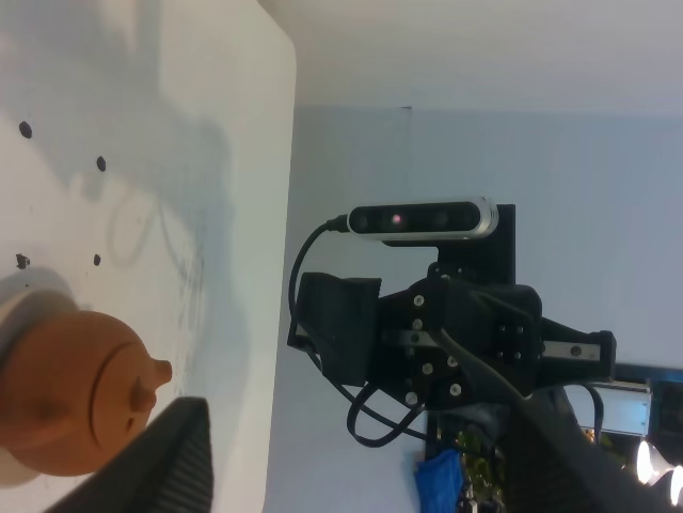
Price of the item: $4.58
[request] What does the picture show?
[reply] A rounded orange-brown object sits by a white surface with dark spots, while a black robot arm carrying a camera stands in front of a pale wall.
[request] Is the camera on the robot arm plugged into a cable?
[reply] Yes, a black cable is plugged into its end.
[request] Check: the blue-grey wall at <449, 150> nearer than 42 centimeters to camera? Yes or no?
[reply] no
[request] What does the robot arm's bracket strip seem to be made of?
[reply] Silver-coloured metal
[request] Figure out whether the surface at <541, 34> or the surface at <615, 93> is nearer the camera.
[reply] the surface at <541, 34>
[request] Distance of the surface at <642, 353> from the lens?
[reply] about 85.5 centimeters
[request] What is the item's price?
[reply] The item's price is $4.58.
